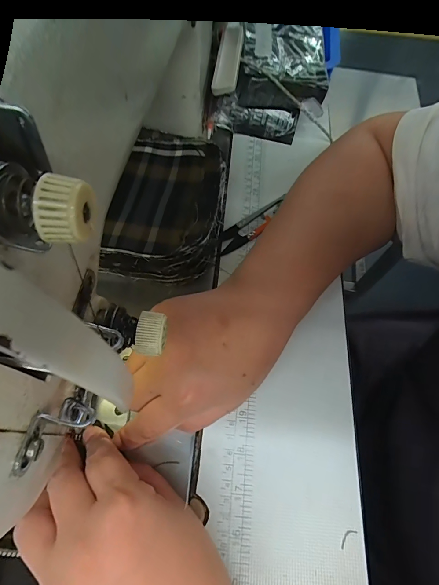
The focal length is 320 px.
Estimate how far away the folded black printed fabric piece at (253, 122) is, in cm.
35.8
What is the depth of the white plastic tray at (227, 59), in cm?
32.5
